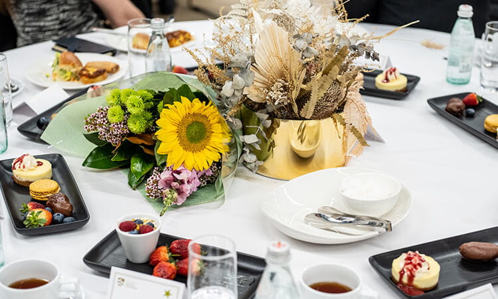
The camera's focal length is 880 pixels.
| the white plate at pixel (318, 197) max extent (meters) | 0.27 |
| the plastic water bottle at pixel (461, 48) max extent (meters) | 0.19 |
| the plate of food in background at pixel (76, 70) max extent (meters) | 0.24 |
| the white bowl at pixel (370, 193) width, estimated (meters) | 0.10 |
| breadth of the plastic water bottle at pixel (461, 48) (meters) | 0.06 |
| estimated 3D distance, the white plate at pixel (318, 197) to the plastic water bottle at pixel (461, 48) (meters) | 0.70 |
